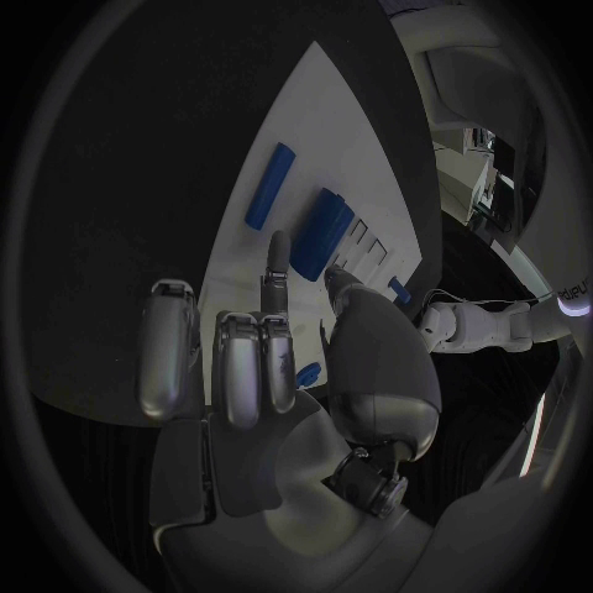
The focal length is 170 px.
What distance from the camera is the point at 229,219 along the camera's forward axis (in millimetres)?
114

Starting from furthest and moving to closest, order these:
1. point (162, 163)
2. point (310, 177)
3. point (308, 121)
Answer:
point (310, 177), point (308, 121), point (162, 163)

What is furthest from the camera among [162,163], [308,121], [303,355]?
[303,355]

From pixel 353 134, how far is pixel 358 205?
0.06 metres

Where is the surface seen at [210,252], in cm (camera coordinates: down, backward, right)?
(-2.6, -12.3, -6.6)

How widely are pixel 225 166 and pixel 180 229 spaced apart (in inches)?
1.92

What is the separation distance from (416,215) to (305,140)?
23.1 centimetres

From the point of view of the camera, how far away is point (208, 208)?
105mm

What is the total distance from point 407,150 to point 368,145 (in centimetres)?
7.5

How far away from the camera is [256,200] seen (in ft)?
0.34

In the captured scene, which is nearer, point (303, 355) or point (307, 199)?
point (307, 199)

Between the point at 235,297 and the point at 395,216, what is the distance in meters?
0.22

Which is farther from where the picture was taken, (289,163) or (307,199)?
(307,199)

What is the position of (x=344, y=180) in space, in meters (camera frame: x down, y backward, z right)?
(-0.083, -0.136, 0.046)

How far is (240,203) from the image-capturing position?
0.11 meters

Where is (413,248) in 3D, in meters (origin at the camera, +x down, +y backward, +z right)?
(-0.070, -0.271, 0.232)

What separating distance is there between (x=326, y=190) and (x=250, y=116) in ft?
0.23

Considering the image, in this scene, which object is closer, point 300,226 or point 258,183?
point 258,183

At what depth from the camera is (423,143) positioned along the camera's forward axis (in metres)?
0.15

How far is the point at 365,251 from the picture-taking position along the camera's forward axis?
0.18 metres

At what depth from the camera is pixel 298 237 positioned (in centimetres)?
13.6

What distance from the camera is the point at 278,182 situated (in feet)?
0.33

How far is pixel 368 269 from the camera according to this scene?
19.6 cm
